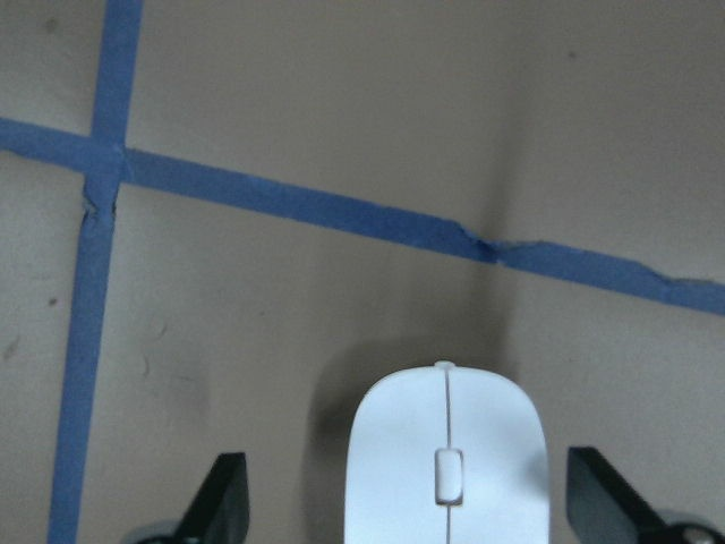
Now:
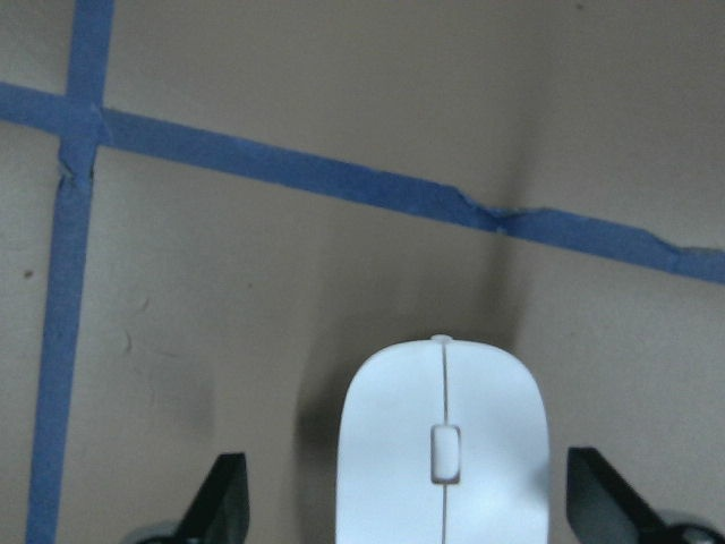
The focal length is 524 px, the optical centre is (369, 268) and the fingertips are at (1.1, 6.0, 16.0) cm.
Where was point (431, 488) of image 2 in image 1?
[435, 509]
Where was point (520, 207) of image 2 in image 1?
[518, 241]
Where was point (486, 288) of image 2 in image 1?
[486, 316]
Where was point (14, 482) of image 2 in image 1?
[35, 498]
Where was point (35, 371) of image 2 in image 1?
[58, 393]
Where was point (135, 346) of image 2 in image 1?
[152, 371]
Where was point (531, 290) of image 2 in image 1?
[530, 319]
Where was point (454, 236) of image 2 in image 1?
[456, 267]
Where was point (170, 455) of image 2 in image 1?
[185, 473]
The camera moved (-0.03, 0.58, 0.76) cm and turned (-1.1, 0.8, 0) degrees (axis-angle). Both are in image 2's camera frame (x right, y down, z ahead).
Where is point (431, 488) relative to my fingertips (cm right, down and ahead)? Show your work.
Match in image 1: (435, 509)
Lens distortion: small
Corrected for the turn = (435, 509) rotated by (1.1, -0.8, 0) degrees = (427, 497)
Parallax in y = 497 - 488 = 9 px, too small to triangulate
Depth ≈ 13.2 cm
Right of the camera = (x - centre x) * depth / focal length = (431 - 369) * 13.2 / 524 = 1.6 cm
Down from the camera = (y - centre y) * depth / focal length = (488 - 268) * 13.2 / 524 = 5.5 cm
From the fingertips = (right, down, depth) - fingertips = (1.6, 5.5, 13.2) - (1.1, 6.0, 16.0) = (0.5, -0.5, -2.8) cm
Between the fingers? maybe
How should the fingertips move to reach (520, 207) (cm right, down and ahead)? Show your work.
Match in image 1: (518, 241)
Lens distortion: small
Corrected for the turn = (518, 241) rotated by (1.1, -0.8, 0) degrees = (510, 231)
Parallax in y = 231 - 207 = 24 px
Pixels from centre = 231 - 268 = -37 px
Depth = (focal length * move down - pixels from centre * move ahead) / parallax = (524 * 0.58 - (-37) * 0.76) / 24 = (303.92 - (-28.12)) / 24 = 332.04 / 24 = 13.8 cm
Right of the camera = (x - centre x) * depth / focal length = (520 - 369) * 13.8 / 524 = 4.0 cm
Down from the camera = (y - centre y) * depth / focal length = (207 - 268) * 13.8 / 524 = -1.6 cm
From the fingertips = (right, down, depth) - fingertips = (4.0, -1.6, 13.8) - (1.1, 6.0, 16.0) = (2.9, -7.6, -2.2) cm
Between the fingers? no
